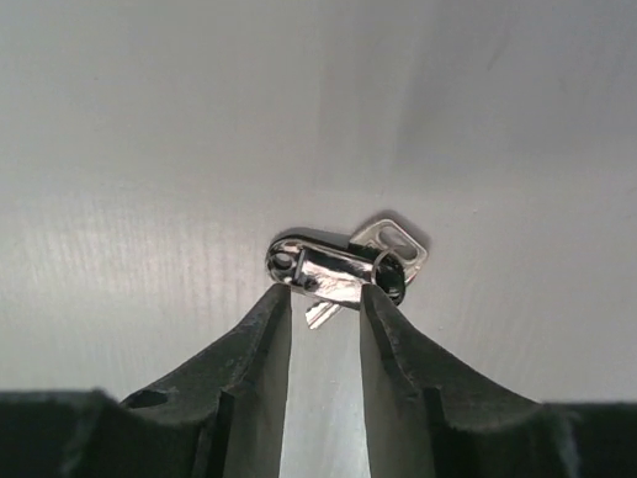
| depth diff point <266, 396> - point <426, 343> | -0.8 inches |
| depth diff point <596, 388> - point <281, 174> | 1.3 inches |
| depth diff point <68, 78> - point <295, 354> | -1.8 inches |
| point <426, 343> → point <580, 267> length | 4.1 inches |
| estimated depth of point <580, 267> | 6.9 inches |
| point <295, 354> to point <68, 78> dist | 4.8 inches |
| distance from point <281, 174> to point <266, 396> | 3.9 inches |
